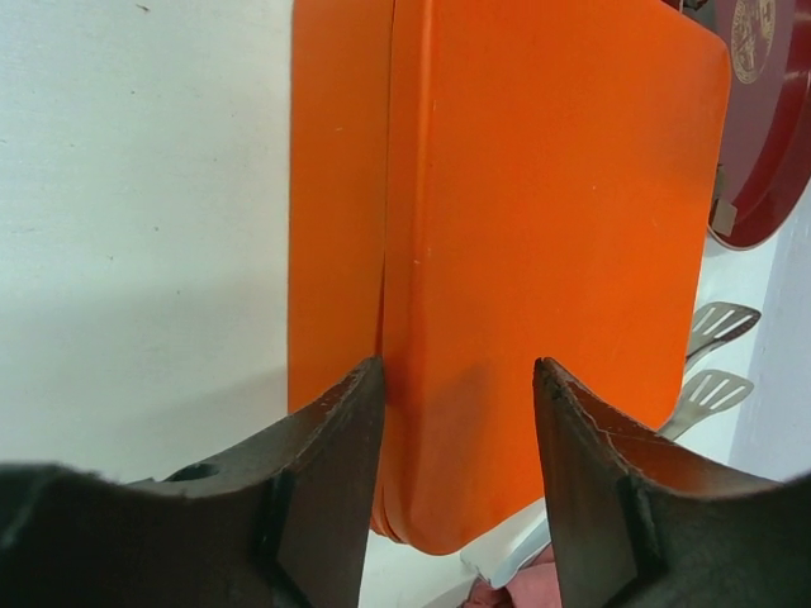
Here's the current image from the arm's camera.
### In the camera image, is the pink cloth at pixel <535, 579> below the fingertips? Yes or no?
Yes.

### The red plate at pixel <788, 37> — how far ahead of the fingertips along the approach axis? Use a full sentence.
Counting only the direction the gripper points, the red plate at pixel <788, 37> is ahead of the jaw tips by 33.5 cm.

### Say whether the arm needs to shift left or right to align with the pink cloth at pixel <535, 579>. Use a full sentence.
The pink cloth at pixel <535, 579> lies to the gripper's right.

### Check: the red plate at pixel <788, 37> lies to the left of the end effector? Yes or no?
No

